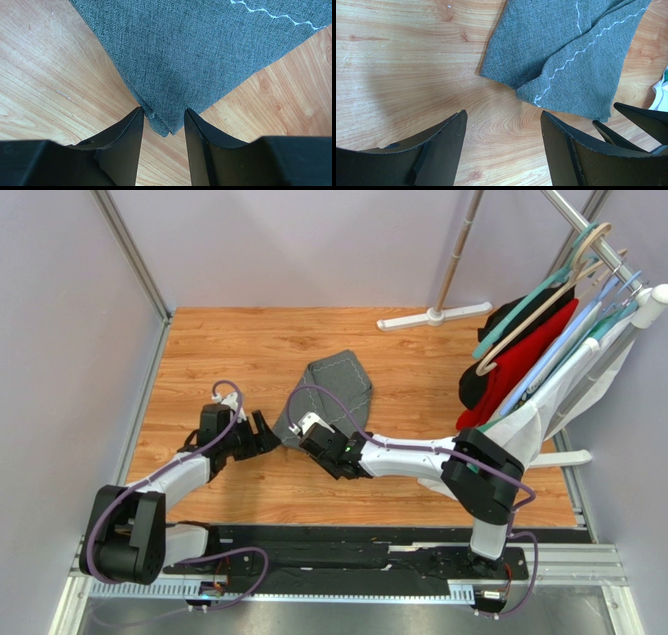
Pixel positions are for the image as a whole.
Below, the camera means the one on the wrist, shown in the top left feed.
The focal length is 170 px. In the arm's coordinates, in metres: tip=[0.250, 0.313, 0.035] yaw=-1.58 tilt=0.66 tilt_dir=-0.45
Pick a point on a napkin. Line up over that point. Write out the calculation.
Napkin: at (195, 50)
Spot straight below the gripper: (160, 108)
Error right in the picture ~ 0.035 m
Error up in the picture ~ 0.051 m
Picture right, in the arm's axes = (cos(yaw), sin(yaw)) = (cos(-1.58), sin(-1.58)) = (-0.009, -1.000)
Picture up, in the arm's axes = (-sin(yaw), cos(yaw)) = (1.000, -0.009)
Move = error right * picture right + error up * picture up = 0.035 * (-0.009, -1.000) + 0.051 * (1.000, -0.009) = (0.051, -0.035) m
Target = tip + move = (0.250, 0.313) + (0.051, -0.035) = (0.301, 0.278) m
Distance to move = sqrt(0.051**2 + (-0.035)**2) = 0.062 m
Lined up already (within 0.02 m)? 0.062 >= 0.02, so no
